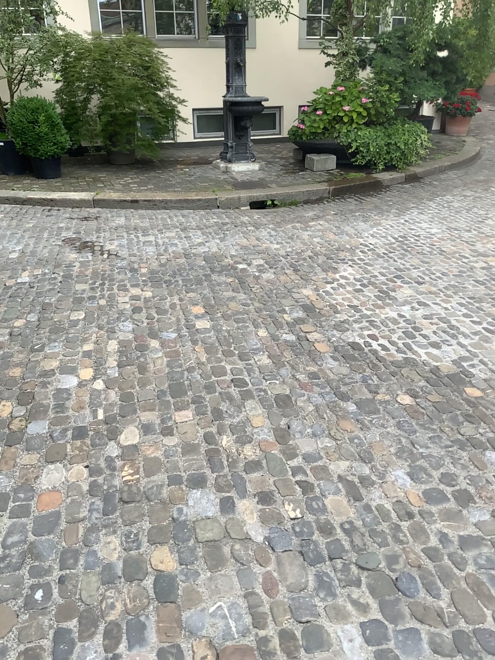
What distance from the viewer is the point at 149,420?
104 inches

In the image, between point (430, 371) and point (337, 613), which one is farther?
point (430, 371)

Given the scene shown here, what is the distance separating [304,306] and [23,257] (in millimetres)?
2637

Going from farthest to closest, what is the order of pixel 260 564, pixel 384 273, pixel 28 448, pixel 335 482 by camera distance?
1. pixel 384 273
2. pixel 28 448
3. pixel 335 482
4. pixel 260 564

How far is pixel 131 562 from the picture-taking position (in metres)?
1.87

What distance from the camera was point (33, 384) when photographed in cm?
289

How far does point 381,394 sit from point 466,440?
494 mm

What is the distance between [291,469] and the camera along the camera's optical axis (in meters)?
2.32

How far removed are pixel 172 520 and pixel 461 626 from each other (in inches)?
40.2

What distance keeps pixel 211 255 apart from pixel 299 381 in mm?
2276

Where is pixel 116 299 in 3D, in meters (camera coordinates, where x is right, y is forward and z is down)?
(-0.95, 3.99, -0.17)

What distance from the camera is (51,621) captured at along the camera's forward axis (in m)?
1.67

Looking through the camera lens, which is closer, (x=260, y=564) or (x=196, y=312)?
(x=260, y=564)

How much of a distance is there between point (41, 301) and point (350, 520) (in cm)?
278

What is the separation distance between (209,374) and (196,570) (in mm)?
1325

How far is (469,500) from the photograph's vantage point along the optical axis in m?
2.15

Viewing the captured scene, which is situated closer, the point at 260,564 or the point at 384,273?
the point at 260,564

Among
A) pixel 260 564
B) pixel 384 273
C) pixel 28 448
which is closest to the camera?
pixel 260 564

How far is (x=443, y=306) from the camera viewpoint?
391cm

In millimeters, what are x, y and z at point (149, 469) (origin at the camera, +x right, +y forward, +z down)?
(-408, 2309, 617)

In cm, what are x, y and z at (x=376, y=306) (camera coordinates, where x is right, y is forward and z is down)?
(93, 391, -11)

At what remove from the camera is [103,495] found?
2.15m

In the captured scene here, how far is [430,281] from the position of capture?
438cm
